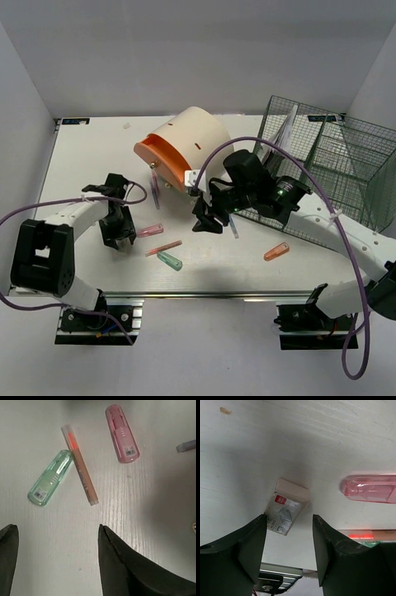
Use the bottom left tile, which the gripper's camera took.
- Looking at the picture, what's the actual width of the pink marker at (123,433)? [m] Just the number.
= 0.027
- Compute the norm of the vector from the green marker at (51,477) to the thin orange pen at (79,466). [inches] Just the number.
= 1.7
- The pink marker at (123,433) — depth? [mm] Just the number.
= 379
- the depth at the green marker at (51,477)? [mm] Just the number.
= 375
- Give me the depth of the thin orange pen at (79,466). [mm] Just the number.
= 378
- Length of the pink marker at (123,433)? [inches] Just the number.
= 3.4
